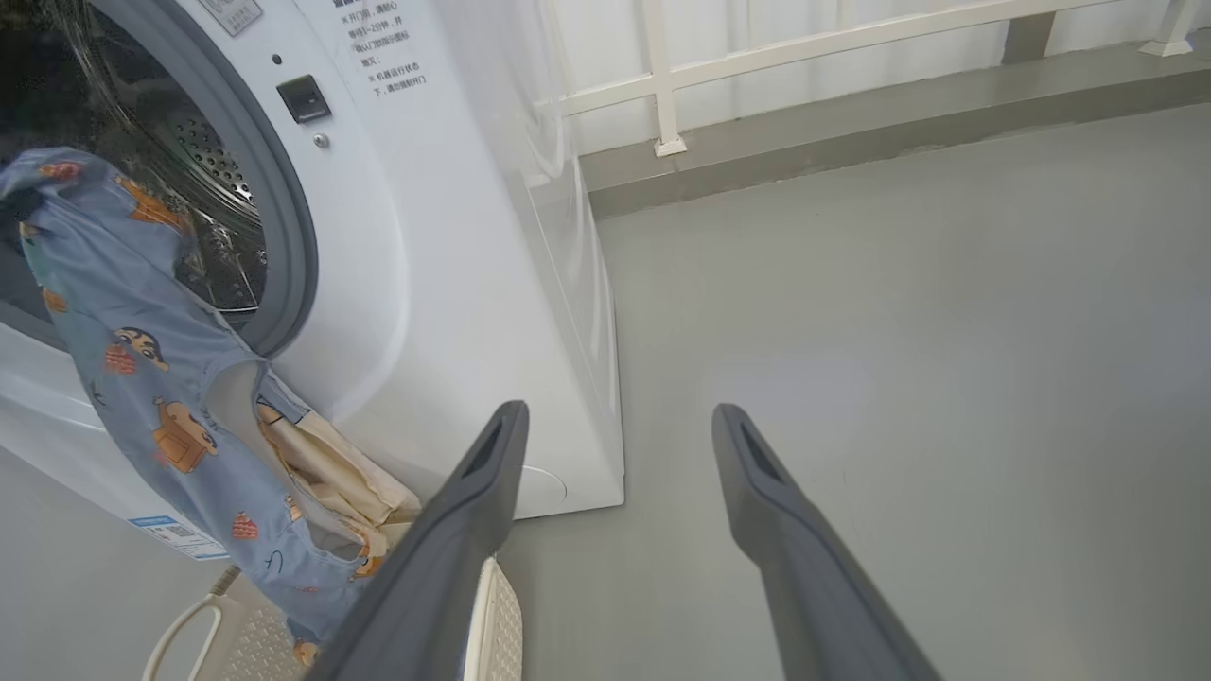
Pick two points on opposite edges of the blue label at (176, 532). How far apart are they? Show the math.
Actual size ≈ 9.9 cm
Edge pixels: (147, 516), (221, 558)
Size in pixels = sqrt((221 - 147)^2 + (558 - 516)^2) = 85 px
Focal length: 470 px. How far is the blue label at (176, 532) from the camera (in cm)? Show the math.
Distance from the camera = focal length * actual size / size in pixels = 470 * 9.9 / 85 = 54.7 cm
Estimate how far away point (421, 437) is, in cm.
41.0
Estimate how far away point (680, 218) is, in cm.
95.7
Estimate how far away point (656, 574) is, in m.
0.45
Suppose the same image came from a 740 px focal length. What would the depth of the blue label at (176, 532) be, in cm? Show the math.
Distance from the camera = focal length * actual size / size in pixels = 740 * 9.9 / 85 = 86.2 cm
